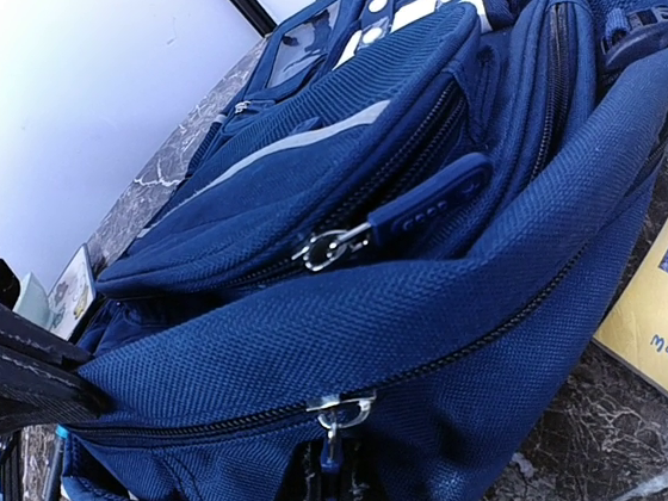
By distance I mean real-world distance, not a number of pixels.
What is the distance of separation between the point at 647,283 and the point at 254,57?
2.063 ft

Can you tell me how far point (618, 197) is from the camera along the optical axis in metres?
0.077

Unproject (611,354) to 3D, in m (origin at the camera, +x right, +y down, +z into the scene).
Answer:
(0.103, 0.038, 0.124)

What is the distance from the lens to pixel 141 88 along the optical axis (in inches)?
24.58

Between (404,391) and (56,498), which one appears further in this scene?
(56,498)

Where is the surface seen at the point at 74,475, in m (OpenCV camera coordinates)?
(-0.108, 0.094, 0.128)

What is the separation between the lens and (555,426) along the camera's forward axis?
12.4 cm

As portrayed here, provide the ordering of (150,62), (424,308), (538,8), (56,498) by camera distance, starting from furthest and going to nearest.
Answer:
(150,62), (56,498), (538,8), (424,308)

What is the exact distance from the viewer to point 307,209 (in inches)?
3.31

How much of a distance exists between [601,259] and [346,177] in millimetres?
70

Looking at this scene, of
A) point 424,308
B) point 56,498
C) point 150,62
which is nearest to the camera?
point 424,308

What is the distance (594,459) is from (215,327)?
13.1 centimetres

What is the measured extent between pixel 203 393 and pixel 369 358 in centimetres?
3.1

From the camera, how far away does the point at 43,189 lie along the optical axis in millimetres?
579

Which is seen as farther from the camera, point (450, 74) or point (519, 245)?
point (450, 74)

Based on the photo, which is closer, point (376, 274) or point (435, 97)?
point (376, 274)

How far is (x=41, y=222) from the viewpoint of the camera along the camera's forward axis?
1.948ft

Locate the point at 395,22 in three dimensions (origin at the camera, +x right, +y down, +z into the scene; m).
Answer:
(0.037, -0.135, 0.214)

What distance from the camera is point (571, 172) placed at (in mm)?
74

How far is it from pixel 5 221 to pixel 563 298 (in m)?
0.785

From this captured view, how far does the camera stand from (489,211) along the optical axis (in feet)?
0.292

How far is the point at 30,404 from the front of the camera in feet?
0.259

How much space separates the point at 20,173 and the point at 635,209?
0.776 meters
